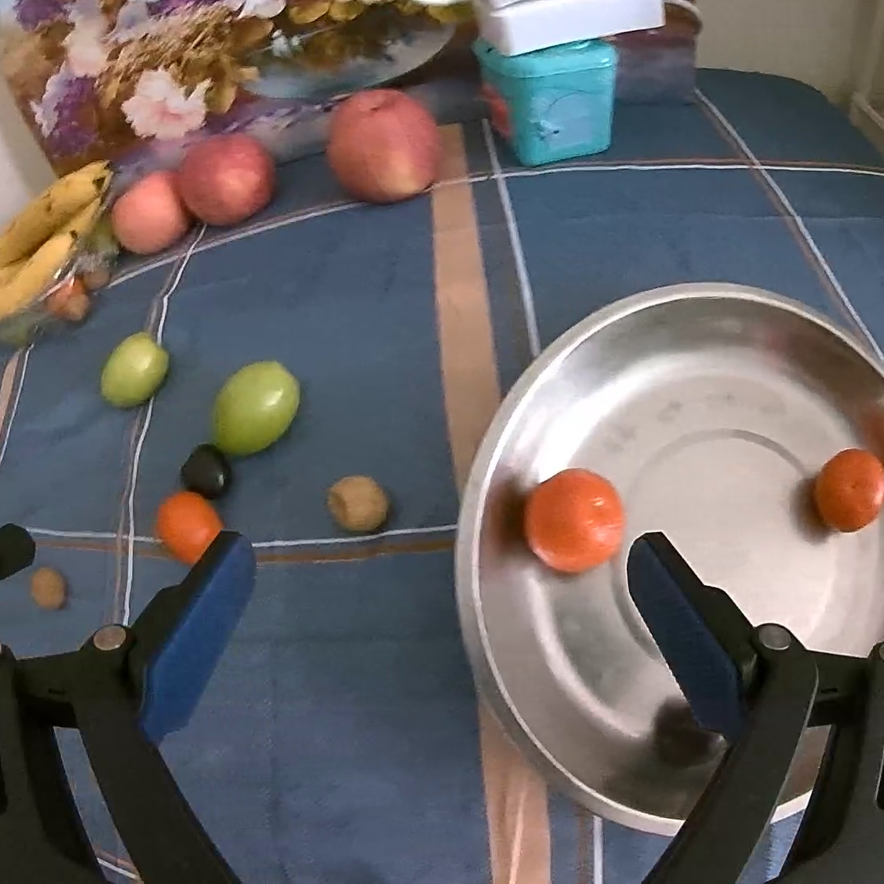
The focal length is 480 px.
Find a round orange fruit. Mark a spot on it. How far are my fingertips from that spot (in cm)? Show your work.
Where the fingertips would meet: pixel (441, 536), depth ≈ 12.9 cm
Round orange fruit: pixel (572, 521), depth ≈ 16.8 cm
Forward = object depth − fingertip depth = 16.8 − 12.9 = 3.9 cm
Right of the fingertips ≈ 4.8 cm
Down from the fingertips ≈ 0.6 cm
Distance = √(forward² + right² + down²) = √(3.9² + 4.8² + 0.6²) = 6.2 cm
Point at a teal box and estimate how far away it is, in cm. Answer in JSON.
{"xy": [551, 100], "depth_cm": 25.2}
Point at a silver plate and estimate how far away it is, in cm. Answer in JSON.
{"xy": [707, 400], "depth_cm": 20.5}
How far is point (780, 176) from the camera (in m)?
0.261
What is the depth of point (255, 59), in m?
0.285
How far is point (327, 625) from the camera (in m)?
0.195
